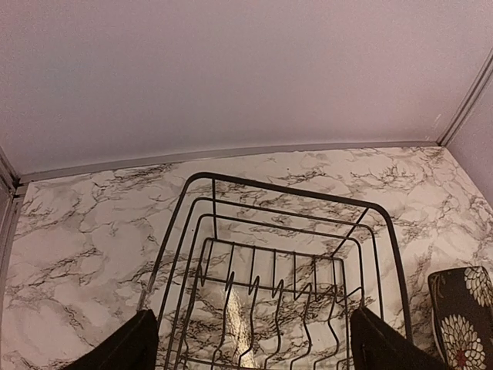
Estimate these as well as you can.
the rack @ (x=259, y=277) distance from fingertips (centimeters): 26
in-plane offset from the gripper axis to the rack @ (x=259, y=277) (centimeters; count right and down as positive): (1, 16)
